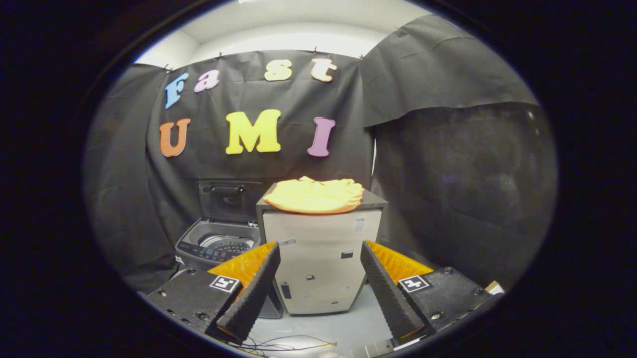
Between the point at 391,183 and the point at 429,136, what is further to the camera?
the point at 391,183

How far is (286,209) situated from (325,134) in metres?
0.757

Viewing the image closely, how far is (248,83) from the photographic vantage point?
805 millimetres

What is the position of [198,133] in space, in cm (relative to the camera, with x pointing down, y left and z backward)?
(-37.4, 85.7, -79.7)

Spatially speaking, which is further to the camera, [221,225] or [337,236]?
[221,225]

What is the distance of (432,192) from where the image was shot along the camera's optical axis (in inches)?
23.23

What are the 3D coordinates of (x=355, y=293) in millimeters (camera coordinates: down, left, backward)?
(534, -132, -489)

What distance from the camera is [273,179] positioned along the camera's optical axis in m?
1.006

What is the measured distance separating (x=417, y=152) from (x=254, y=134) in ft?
3.053

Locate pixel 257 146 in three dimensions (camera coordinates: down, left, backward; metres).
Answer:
(-0.248, 0.410, -0.924)

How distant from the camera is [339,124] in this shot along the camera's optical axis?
1.006m

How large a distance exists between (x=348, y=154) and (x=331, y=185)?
54.5cm

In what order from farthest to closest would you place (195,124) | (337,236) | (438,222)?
(195,124) → (438,222) → (337,236)

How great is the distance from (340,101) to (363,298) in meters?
1.299

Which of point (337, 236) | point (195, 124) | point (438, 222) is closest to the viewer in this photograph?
point (337, 236)

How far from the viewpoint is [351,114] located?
0.983 meters

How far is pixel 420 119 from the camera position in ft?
1.936

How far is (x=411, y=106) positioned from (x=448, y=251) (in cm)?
76.5

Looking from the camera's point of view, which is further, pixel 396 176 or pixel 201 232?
pixel 396 176

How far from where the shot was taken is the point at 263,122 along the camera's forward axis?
2.943ft

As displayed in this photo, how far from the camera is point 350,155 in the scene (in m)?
1.029

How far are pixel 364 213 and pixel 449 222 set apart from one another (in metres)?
0.433

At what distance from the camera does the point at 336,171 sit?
1.060m
